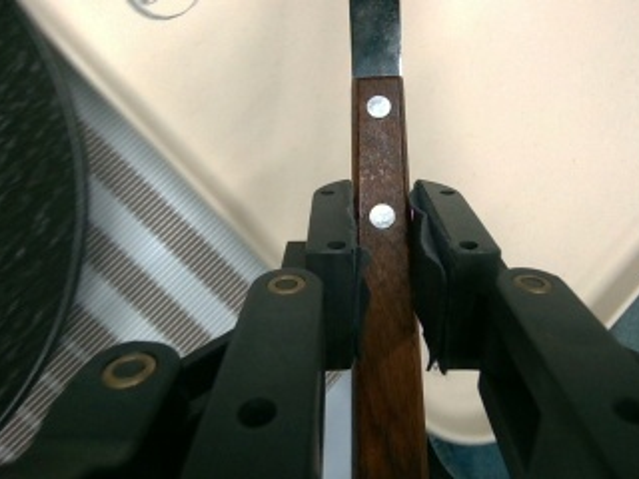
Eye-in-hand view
Say the depth of the point at (56,254). A rough figure will do. Answer: Around 14cm.
distance camera the brown riveted wooden handle near (378,180)
A rough figure will do. Answer: Its depth is about 10cm.
How much distance lies between the point at (56,254) and the brown riveted wooden handle near (378,180), point to point? A rough figure will do. Answer: It's about 10cm.
